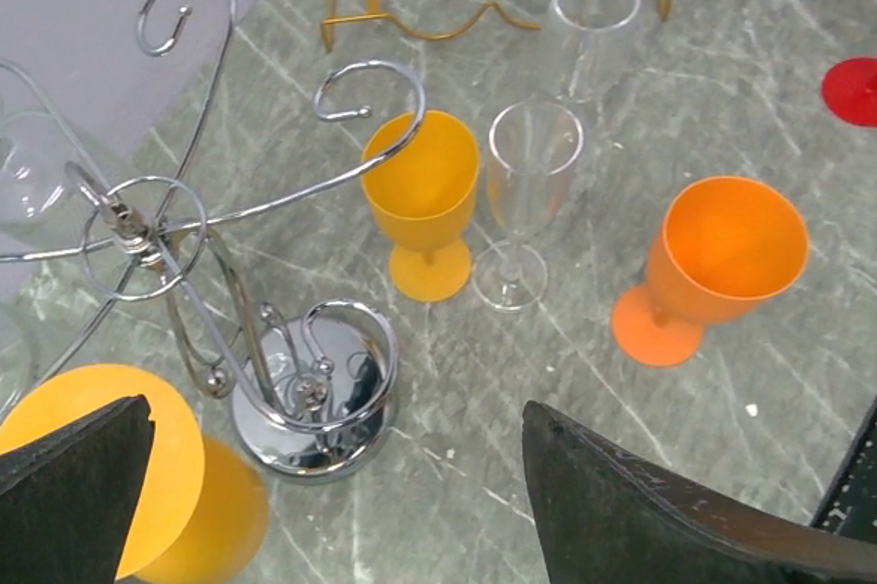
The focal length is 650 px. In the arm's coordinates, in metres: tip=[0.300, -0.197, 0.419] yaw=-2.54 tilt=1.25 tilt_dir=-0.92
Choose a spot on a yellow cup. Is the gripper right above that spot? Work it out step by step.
Yellow cup: at (419, 187)
Spot straight below the gripper: (422, 533)
Offset right in the picture ≈ 0.008 m
Offset up in the picture ≈ 0.259 m
Picture right, in the arm's axes = (cos(yaw), sin(yaw)) = (cos(-2.54), sin(-2.54)) = (-0.824, -0.566)
Picture up, in the arm's axes = (-sin(yaw), cos(yaw)) = (0.566, -0.824)
Move = offset right · picture right + offset up · picture up = 0.008 · (-0.824, -0.566) + 0.259 · (0.566, -0.824) = (0.140, -0.218) m
Target = tip + move = (0.300, -0.197) + (0.140, -0.218) = (0.440, -0.415) m
Length of the move = √(0.140² + (-0.218)²) = 0.259 m
Lined up (within 0.02 m)? 0.259 ≥ 0.02, so no
